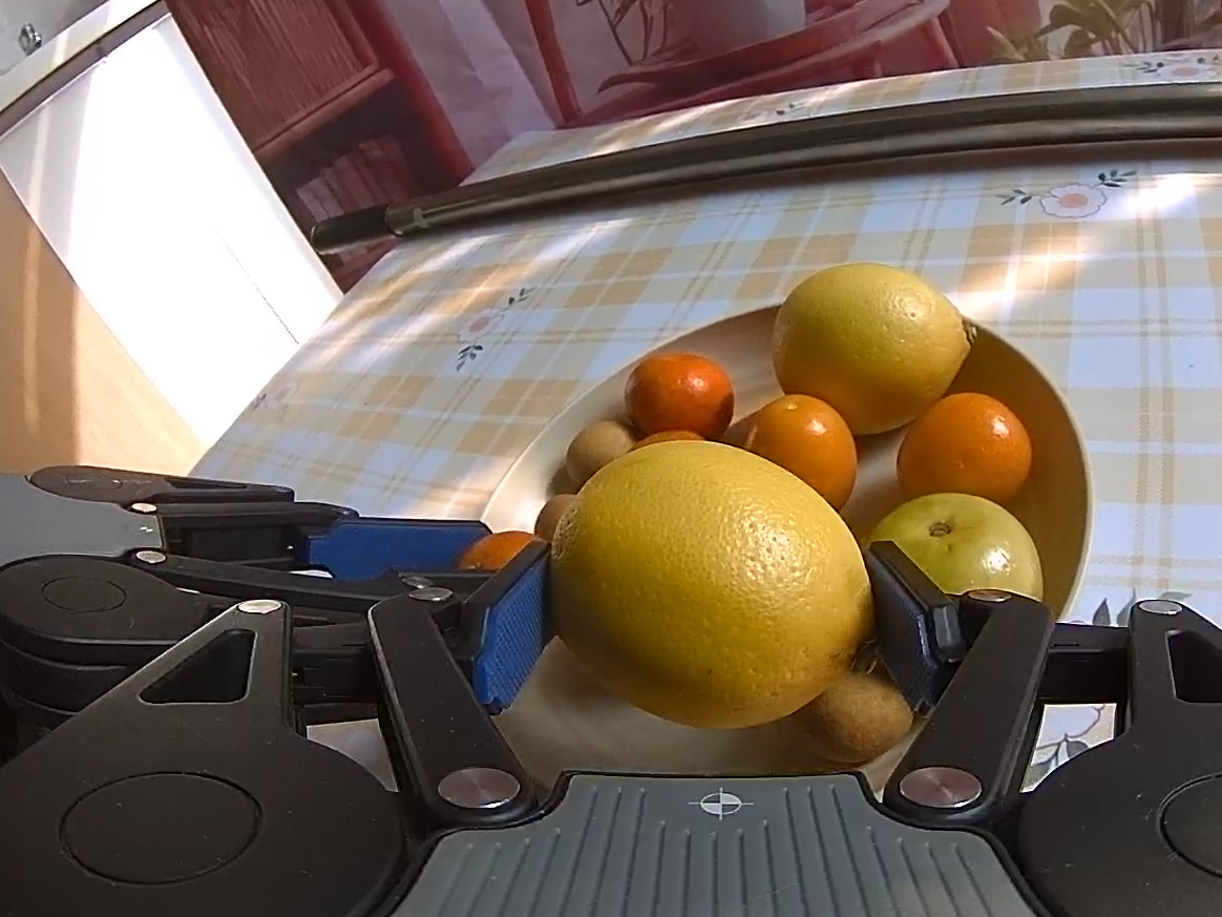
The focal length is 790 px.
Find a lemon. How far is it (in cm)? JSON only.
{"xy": [709, 590], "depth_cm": 10.8}
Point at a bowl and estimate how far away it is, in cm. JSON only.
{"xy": [564, 723], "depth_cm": 21.1}
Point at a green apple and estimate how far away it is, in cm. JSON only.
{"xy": [966, 542], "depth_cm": 17.0}
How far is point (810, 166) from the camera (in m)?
0.431
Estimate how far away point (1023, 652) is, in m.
0.077
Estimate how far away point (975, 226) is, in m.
0.339
